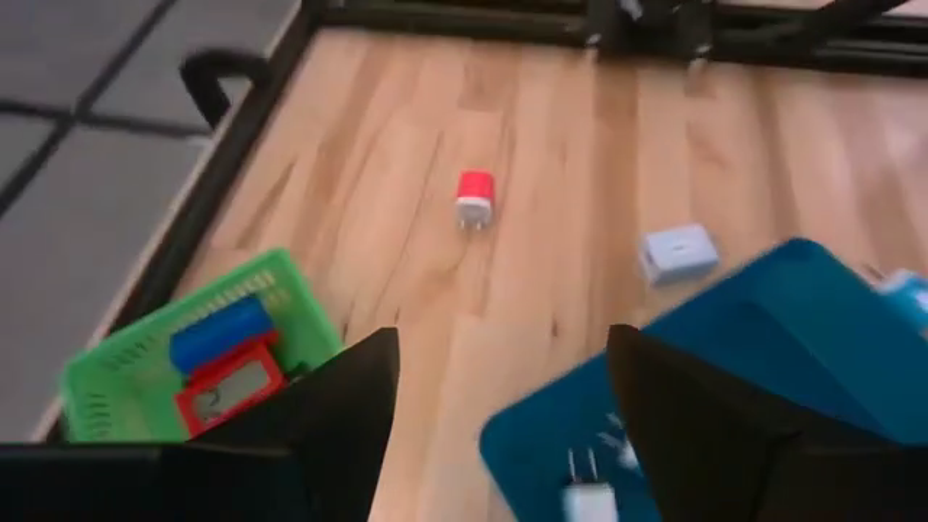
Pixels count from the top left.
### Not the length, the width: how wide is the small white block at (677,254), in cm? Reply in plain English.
About 5.4 cm across.

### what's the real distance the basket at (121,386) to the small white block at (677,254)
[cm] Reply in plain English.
40.4 cm

